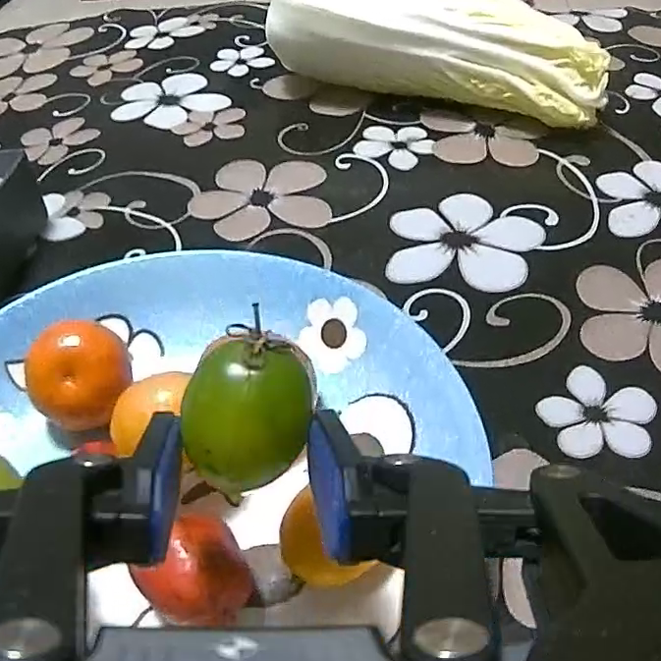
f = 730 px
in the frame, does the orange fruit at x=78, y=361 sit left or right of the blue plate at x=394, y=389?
left
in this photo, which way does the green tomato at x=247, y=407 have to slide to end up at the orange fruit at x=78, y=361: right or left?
left
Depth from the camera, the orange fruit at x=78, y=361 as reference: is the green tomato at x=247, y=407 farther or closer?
closer
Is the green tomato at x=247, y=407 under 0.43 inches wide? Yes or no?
no
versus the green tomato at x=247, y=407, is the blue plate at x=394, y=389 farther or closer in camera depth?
farther
